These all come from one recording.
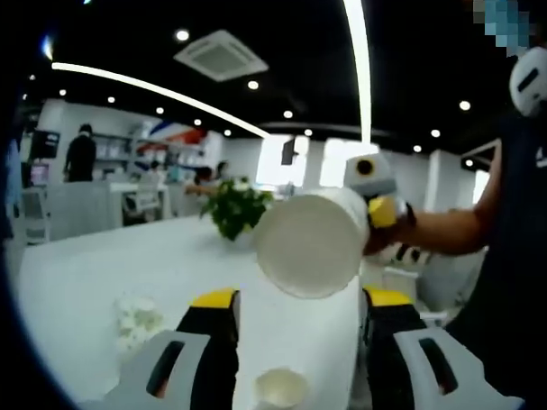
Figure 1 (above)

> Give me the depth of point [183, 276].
around 0.57 meters
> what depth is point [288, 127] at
around 5.25 meters
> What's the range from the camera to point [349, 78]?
around 2.33 meters
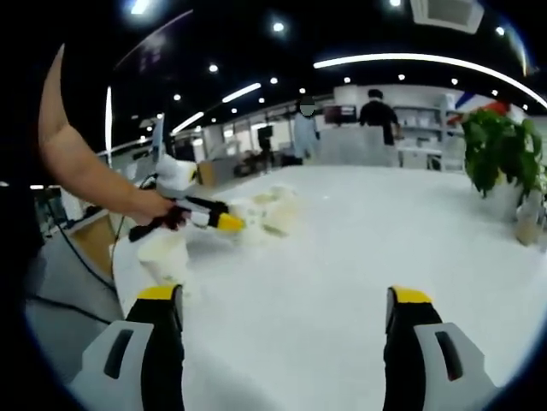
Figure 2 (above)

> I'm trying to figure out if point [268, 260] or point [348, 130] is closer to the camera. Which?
point [268, 260]
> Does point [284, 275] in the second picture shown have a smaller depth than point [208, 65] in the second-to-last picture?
yes
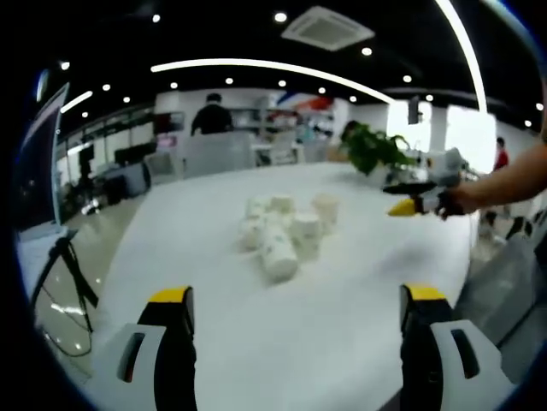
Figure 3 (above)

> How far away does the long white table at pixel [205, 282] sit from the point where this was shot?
around 0.27 meters
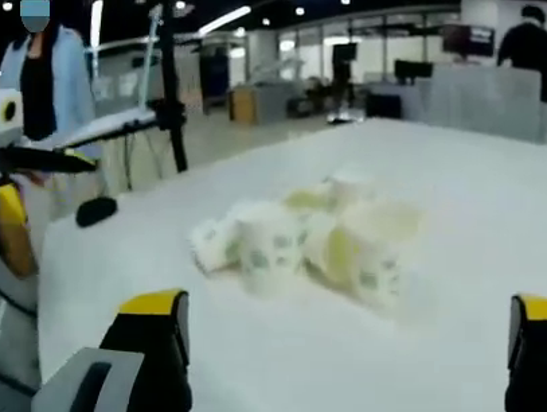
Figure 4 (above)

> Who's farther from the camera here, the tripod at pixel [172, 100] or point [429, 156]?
the tripod at pixel [172, 100]
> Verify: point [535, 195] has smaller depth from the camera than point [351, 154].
yes
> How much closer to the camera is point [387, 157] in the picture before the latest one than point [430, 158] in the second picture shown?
1.15 meters
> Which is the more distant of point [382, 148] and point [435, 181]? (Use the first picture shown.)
point [382, 148]
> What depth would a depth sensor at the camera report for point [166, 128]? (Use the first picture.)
around 4.69 meters
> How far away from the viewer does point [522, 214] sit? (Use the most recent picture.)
around 0.31 meters
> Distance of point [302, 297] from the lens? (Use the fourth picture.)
around 0.27 meters
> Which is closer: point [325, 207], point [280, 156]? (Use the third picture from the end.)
point [325, 207]
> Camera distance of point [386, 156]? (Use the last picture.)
around 0.63 meters
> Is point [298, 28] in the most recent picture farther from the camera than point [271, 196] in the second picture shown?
yes
